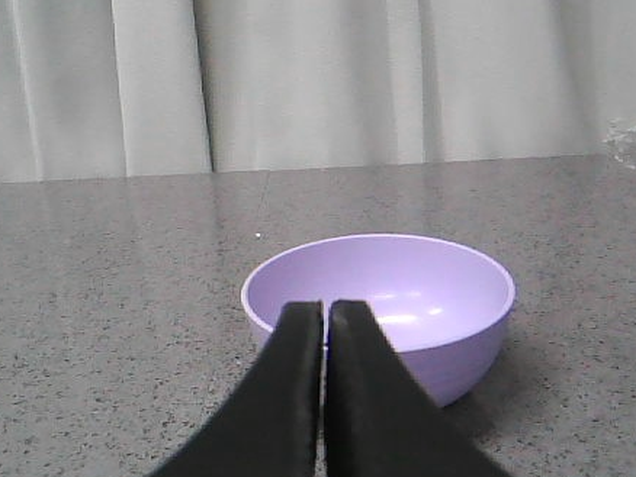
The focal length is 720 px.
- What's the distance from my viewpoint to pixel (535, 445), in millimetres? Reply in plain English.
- Looks like 332 mm.
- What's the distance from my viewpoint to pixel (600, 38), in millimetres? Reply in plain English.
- Looks like 770 mm.
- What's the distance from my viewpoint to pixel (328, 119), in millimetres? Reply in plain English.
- Looks like 783 mm.
